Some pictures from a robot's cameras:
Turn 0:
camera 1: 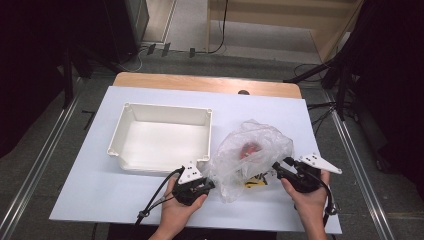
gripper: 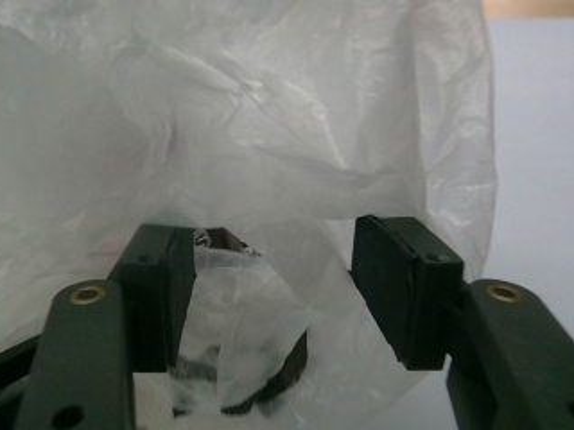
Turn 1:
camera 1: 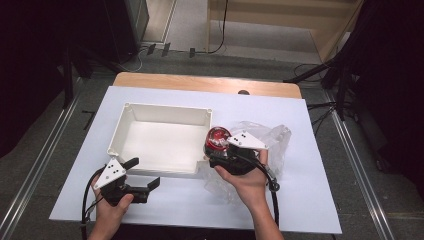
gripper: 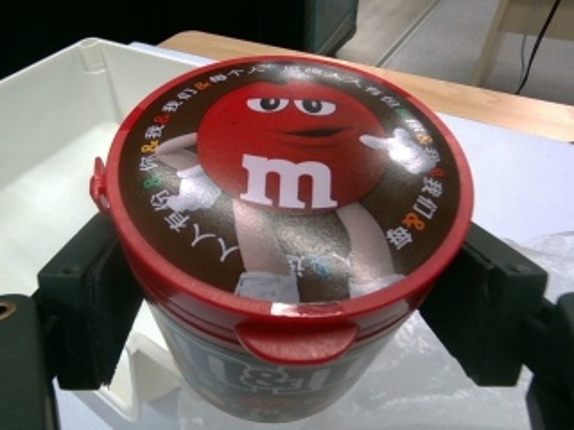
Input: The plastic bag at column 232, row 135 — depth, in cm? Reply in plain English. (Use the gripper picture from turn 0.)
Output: Roughly 12.2 centimeters.
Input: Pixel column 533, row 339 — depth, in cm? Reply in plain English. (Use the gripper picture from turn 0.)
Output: That's 6.2 centimeters.
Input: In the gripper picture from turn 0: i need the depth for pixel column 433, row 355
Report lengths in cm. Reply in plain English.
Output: Depth: 8.1 centimeters.
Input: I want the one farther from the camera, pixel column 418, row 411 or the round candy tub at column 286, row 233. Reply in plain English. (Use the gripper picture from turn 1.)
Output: Pixel column 418, row 411 is the farther one.
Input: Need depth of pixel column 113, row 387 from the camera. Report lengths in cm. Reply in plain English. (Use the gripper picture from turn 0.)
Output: Pixel column 113, row 387 sits about 4.8 centimeters away.
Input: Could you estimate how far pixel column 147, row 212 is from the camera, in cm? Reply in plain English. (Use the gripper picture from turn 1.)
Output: The depth is 6.4 centimeters.
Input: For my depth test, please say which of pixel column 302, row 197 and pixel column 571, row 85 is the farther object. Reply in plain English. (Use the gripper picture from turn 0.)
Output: Pixel column 571, row 85 is deeper.
